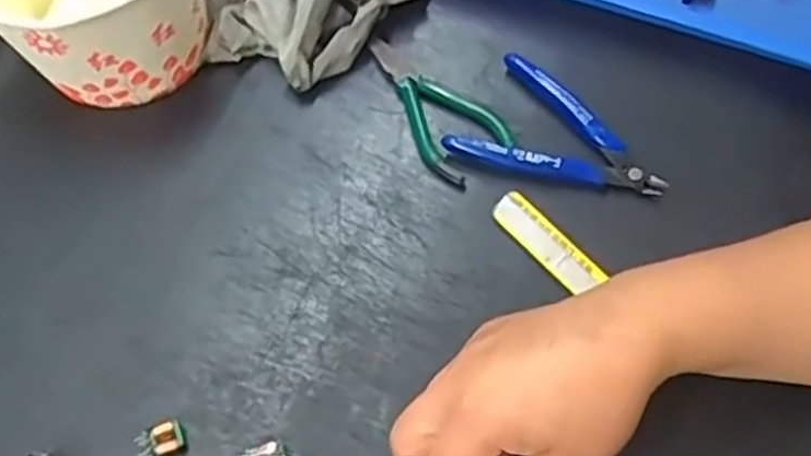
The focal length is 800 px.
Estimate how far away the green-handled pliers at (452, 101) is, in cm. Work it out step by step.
Edge pixels: (373, 39), (512, 146)
Actual size across the view ≈ 10.4 cm
Apparent size = √((512 - 373)² + (146 - 39)²) = 175 px
Depth = focal length · actual size / apparent size = 800 · 10.4 / 175 = 47.5 cm
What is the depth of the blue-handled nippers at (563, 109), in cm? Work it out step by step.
Edge pixels: (504, 59), (668, 186)
Actual size across the view ≈ 12.1 cm
Apparent size = √((668 - 504)² + (186 - 59)²) = 207 px
Depth = focal length · actual size / apparent size = 800 · 12.1 / 207 = 46.8 cm
